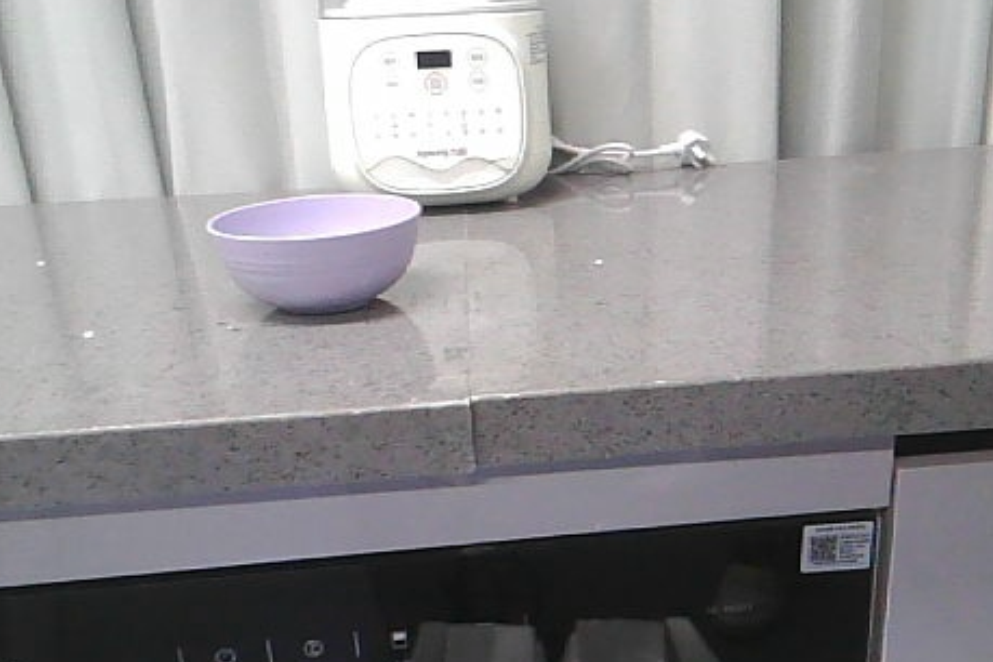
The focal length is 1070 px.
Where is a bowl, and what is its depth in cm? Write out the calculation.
Position in the image: (316, 254)
Endpoints: (223, 259), (413, 248)
Size in the image = sqrt((413 - 223)^2 + (259 - 248)^2) = 190 px
Actual size ≈ 11.5 cm
Depth = focal length * actual size / size in the image = 1070 * 11.5 / 190 = 64.8 cm
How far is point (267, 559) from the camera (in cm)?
57.6
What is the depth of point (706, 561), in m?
0.60
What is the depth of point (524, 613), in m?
0.60
